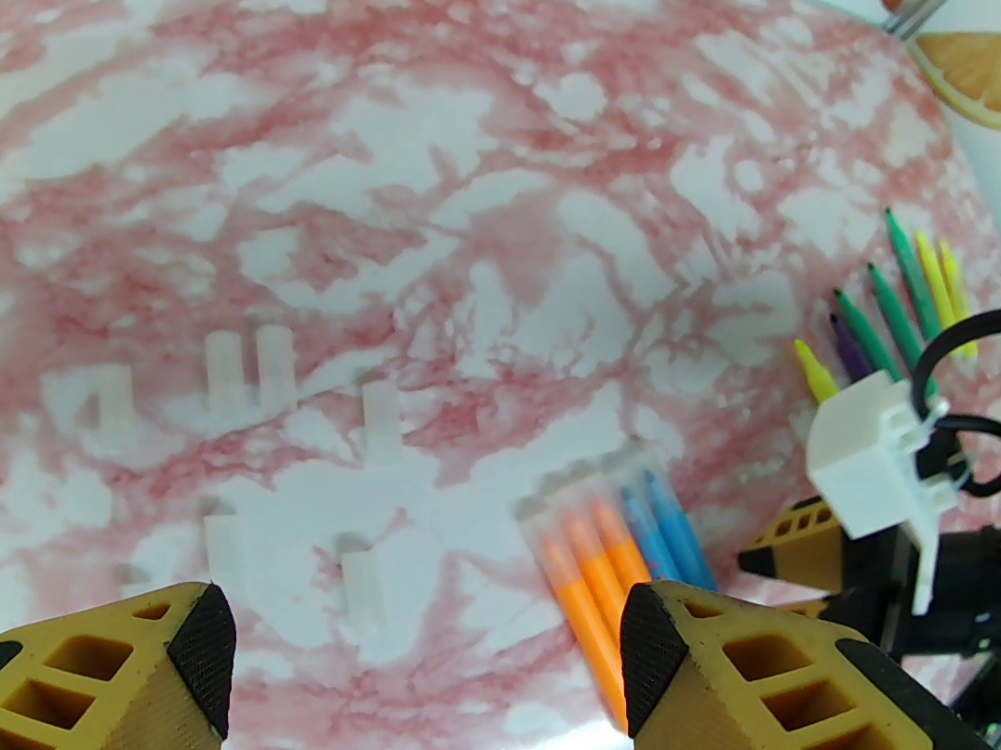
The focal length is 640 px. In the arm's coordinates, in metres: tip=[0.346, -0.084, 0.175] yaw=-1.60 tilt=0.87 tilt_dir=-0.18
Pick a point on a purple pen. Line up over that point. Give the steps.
Purple pen: pixel (851, 353)
Going straight down, the gripper lands at: (323, 568)
Error right in the picture ~ 0.333 m
Error up in the picture ~ 0.104 m
Picture right, in the arm's axes = (cos(yaw), sin(yaw)) = (cos(-1.60), sin(-1.60)) = (-0.029, -1.000)
Picture up, in the arm's axes = (-sin(yaw), cos(yaw)) = (1.000, -0.029)
Move = error right * picture right + error up * picture up = 0.333 * (-0.029, -1.000) + 0.104 * (1.000, -0.029) = (0.094, -0.336) m
Target = tip + move = (0.346, -0.084) + (0.094, -0.336) = (0.440, -0.420) m
Length of the move = sqrt(0.094**2 + (-0.336)**2) = 0.349 m
Lined up before the move (within 0.02 m)? 0.349 >= 0.02, so no
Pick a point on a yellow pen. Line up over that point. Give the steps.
Yellow pen: pixel (818, 376)
Going straight down, the gripper lands at: (323, 568)
Error right in the picture ~ 0.288 m
Error up in the picture ~ 0.087 m
Picture right, in the arm's axes = (cos(yaw), sin(yaw)) = (cos(-1.60), sin(-1.60)) = (-0.029, -1.000)
Picture up, in the arm's axes = (-sin(yaw), cos(yaw)) = (1.000, -0.029)
Move = error right * picture right + error up * picture up = 0.288 * (-0.029, -1.000) + 0.087 * (1.000, -0.029) = (0.079, -0.291) m
Target = tip + move = (0.346, -0.084) + (0.079, -0.291) = (0.425, -0.375) m
Length of the move = sqrt(0.079**2 + (-0.291)**2) = 0.302 m
Lined up before the move (within 0.02 m)? 0.302 >= 0.02, so no
